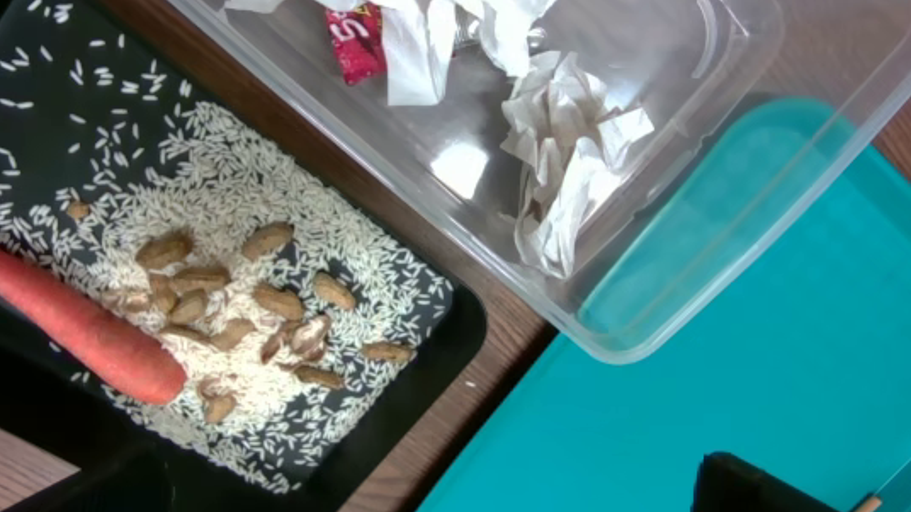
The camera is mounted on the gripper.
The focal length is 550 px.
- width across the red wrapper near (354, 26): 2.0cm
